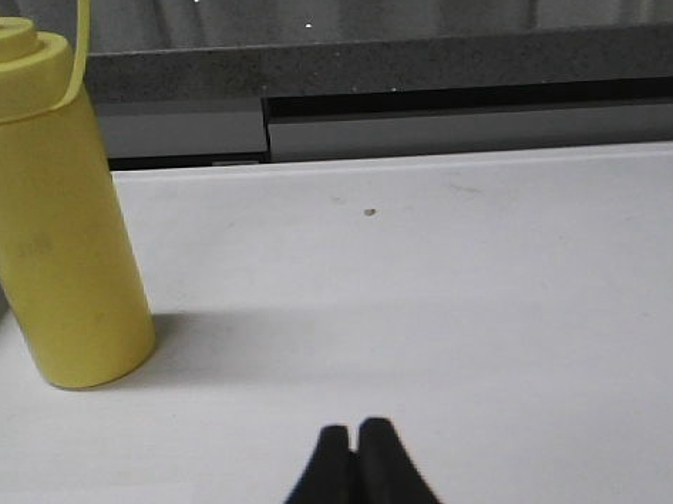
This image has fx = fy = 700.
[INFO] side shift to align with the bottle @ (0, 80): 14 centimeters left
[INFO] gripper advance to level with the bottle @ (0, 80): 18 centimeters
